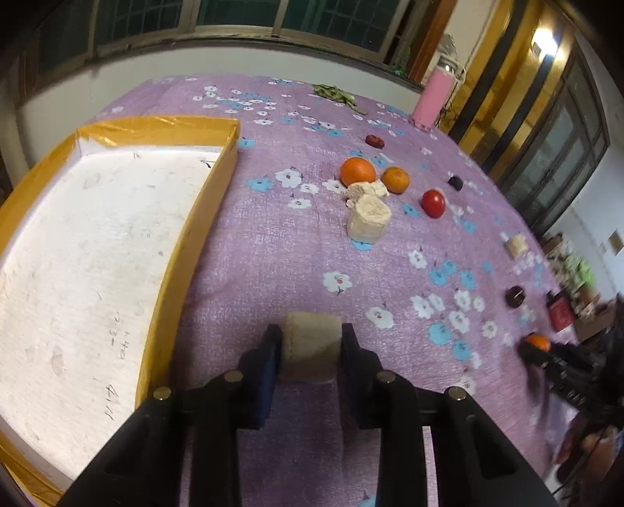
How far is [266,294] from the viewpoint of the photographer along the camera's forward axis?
140 mm

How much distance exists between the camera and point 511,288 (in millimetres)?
220

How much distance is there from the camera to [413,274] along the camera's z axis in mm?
182

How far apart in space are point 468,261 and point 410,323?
0.424ft

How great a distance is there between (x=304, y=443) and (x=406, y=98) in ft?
5.069

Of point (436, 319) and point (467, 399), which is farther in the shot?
point (436, 319)

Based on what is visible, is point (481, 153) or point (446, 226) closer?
point (446, 226)

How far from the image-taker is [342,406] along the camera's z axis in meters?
0.112

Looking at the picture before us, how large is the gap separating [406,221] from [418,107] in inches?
19.20

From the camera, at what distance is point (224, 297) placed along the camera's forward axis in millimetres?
132

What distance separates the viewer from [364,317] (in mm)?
148

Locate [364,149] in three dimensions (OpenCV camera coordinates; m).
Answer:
(0.079, -0.165, 0.299)

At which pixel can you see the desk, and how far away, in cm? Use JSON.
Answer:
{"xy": [273, 242], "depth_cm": 16.4}

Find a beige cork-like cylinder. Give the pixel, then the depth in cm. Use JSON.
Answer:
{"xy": [310, 345], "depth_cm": 10.6}

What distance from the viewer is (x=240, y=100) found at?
0.329m

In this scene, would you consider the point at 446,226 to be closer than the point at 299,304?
No

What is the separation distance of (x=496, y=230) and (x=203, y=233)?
0.401 m

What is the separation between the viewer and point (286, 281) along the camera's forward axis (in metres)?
0.149

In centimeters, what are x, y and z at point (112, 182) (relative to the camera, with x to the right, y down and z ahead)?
(-18.5, -8.1, 15.9)

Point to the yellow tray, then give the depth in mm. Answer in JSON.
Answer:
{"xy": [164, 296], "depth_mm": 85}
